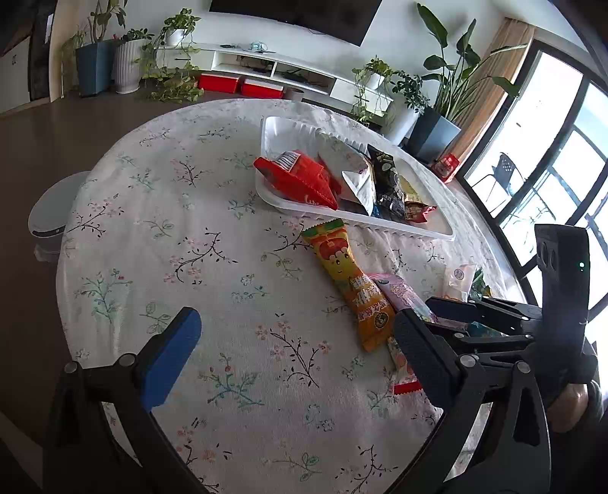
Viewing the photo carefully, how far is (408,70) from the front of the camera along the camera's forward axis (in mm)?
1583

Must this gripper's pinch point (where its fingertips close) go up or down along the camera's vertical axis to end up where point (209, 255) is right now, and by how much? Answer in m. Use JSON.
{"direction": "up", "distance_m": 0.025}

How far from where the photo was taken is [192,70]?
1.350 metres

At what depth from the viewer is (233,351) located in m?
0.139

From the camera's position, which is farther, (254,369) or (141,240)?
(141,240)

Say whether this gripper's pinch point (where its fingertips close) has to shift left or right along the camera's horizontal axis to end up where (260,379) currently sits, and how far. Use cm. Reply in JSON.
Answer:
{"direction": "left", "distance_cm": 2.3}

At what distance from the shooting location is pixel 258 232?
21.0cm

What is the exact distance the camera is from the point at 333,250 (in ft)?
0.633

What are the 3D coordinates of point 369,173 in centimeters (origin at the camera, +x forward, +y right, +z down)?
(22.9, 7.6, -7.3)

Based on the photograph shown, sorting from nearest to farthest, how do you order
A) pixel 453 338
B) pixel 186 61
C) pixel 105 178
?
pixel 453 338 → pixel 105 178 → pixel 186 61

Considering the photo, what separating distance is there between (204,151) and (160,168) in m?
0.064

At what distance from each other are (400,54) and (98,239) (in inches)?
96.65

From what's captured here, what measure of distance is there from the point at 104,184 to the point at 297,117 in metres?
0.371

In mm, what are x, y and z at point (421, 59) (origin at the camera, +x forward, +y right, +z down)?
(1475, 1184, -1752)

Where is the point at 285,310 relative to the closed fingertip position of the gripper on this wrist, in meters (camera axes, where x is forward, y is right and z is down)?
(0.041, -0.008, 0.015)

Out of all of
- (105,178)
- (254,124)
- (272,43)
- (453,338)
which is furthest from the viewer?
(272,43)

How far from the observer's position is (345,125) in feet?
1.609

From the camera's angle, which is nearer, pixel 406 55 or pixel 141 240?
pixel 141 240

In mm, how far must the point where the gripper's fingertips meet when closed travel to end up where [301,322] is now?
45

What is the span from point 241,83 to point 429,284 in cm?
211.6

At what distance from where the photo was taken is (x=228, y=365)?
0.432 ft

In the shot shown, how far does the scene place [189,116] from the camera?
313mm

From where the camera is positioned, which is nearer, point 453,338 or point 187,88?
point 453,338

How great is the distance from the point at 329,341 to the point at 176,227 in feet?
0.511

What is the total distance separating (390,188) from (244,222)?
190 millimetres

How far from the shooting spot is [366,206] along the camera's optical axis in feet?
0.741

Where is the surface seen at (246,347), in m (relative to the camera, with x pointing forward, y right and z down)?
(0.144, -0.033, 0.069)
